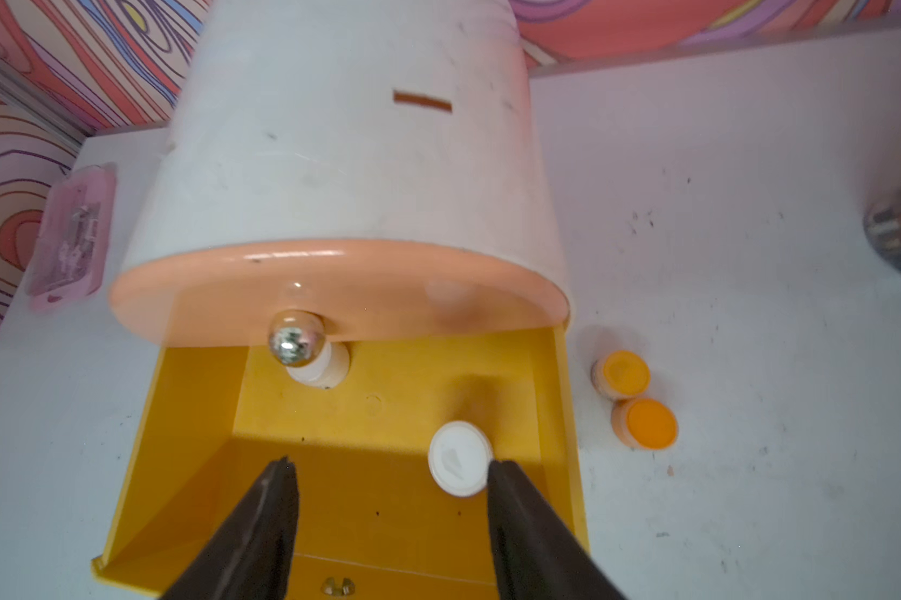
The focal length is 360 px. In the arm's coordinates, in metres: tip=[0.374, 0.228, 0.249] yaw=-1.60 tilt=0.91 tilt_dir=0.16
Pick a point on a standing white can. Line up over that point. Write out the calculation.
Standing white can: at (460, 460)
Spot straight below the gripper: (448, 467)
Error right in the image ≈ 0.006 m
Error up in the image ≈ 0.003 m
Image right, in the arm's axes = (cos(yaw), sin(yaw)) = (cos(-1.60), sin(-1.60)) = (-0.029, -1.000)
Image up, in the arm's axes = (-sin(yaw), cos(yaw)) = (1.000, -0.029)
Move = error right * image right + error up * image up = 0.006 * (-0.029, -1.000) + 0.003 * (1.000, -0.029) = (0.003, -0.006) m
Target = tip + move = (0.374, 0.228) + (0.003, -0.006) = (0.377, 0.222) m
Length of the move = sqrt(0.003^2 + (-0.006)^2) = 0.007 m
Lined up already (within 0.02 m)? 0.007 < 0.02, so yes
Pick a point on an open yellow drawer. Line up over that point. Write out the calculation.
Open yellow drawer: at (567, 429)
Spot straight below the gripper: (448, 467)
Error right in the image ≈ 0.057 m
Error up in the image ≈ 0.016 m
Image right, in the arm's axes = (cos(yaw), sin(yaw)) = (cos(-1.60), sin(-1.60)) = (-0.029, -1.000)
Image up, in the arm's axes = (-sin(yaw), cos(yaw)) = (1.000, -0.029)
Move = error right * image right + error up * image up = 0.057 * (-0.029, -1.000) + 0.016 * (1.000, -0.029) = (0.014, -0.057) m
Target = tip + move = (0.374, 0.228) + (0.014, -0.057) = (0.388, 0.171) m
Length of the move = sqrt(0.014^2 + (-0.057)^2) = 0.059 m
Lined up already (within 0.02 m)? 0.059 >= 0.02, so no
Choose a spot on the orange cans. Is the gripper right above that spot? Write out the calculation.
Orange cans: at (644, 423)
Spot straight below the gripper: (448, 467)
Error right in the image ≈ 0.130 m
Error up in the image ≈ 0.025 m
Image right, in the arm's axes = (cos(yaw), sin(yaw)) = (cos(-1.60), sin(-1.60)) = (-0.029, -1.000)
Image up, in the arm's axes = (-sin(yaw), cos(yaw)) = (1.000, -0.029)
Move = error right * image right + error up * image up = 0.130 * (-0.029, -1.000) + 0.025 * (1.000, -0.029) = (0.021, -0.131) m
Target = tip + move = (0.374, 0.228) + (0.021, -0.131) = (0.395, 0.097) m
Length of the move = sqrt(0.021^2 + (-0.131)^2) = 0.133 m
Lined up (within 0.02 m)? 0.133 >= 0.02, so no
